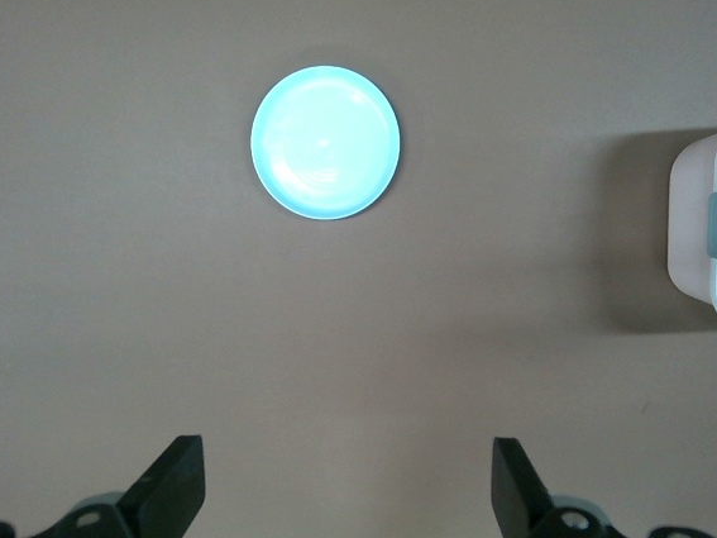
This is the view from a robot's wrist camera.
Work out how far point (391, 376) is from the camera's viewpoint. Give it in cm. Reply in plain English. Point (391, 376) lies at roughly 65.8 cm from the camera.
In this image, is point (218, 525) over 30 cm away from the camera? Yes.
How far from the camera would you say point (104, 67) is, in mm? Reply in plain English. The camera is separated from point (104, 67) by 638 mm.
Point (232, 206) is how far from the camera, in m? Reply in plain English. Measured from the camera, point (232, 206) is 0.647 m away.
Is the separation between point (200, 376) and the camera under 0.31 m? No.
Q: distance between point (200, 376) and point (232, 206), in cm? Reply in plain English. Point (232, 206) lies at a distance from point (200, 376) of about 23.7 cm.
